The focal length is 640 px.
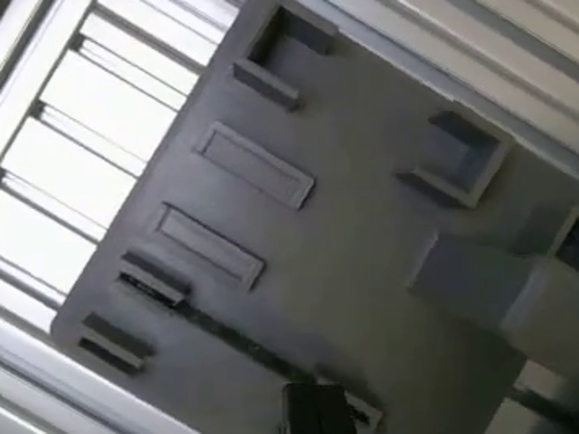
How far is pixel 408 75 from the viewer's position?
325mm

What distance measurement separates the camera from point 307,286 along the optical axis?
1.059 feet

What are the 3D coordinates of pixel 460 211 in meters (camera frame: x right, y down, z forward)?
(0.086, -0.003, 0.326)

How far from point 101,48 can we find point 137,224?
0.093m

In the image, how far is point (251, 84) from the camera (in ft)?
1.009

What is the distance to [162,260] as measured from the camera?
1.041 ft

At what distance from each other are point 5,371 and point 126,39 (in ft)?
0.591

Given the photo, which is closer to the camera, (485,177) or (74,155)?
(485,177)

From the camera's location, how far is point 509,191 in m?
0.328

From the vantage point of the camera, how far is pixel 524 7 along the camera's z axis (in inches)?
13.17

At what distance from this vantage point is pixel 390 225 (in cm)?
32.4

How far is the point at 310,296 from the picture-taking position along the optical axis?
1.060ft

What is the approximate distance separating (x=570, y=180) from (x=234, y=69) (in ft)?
0.589

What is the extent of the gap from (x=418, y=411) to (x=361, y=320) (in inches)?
2.20

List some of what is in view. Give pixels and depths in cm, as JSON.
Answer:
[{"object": "ram", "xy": [219, 328], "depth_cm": 31.9}, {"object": "tray", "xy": [346, 216], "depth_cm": 32.2}]

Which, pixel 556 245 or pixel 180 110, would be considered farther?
pixel 180 110

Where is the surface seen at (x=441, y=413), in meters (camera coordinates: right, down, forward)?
(0.077, 0.100, 0.332)

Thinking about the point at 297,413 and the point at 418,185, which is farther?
the point at 418,185
